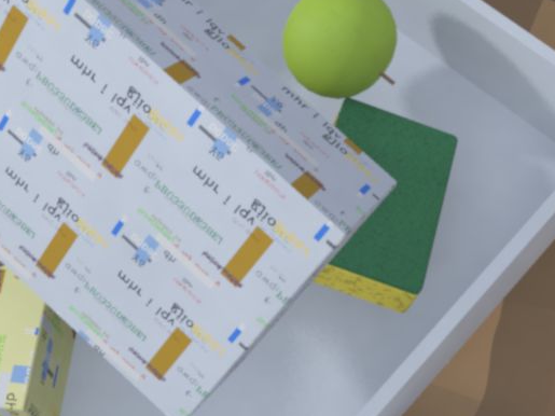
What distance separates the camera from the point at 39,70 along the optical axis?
51.7cm

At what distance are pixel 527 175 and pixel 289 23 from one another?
6.69 inches

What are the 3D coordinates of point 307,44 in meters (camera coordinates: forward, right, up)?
(0.643, 0.017, 0.090)

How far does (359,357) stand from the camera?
652mm

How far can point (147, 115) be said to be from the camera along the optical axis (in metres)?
0.500

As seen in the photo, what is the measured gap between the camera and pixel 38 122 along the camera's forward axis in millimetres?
528

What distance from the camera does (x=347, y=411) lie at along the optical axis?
640mm

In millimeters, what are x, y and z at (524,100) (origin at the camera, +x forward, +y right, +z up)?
(692, 147, 64)

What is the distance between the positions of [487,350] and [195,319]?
20.1 cm

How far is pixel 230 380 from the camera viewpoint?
650 millimetres

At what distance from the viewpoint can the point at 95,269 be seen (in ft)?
1.789

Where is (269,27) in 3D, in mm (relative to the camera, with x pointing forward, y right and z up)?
(744, -5, 115)

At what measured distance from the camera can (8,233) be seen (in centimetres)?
56.1

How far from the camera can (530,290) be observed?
667 mm
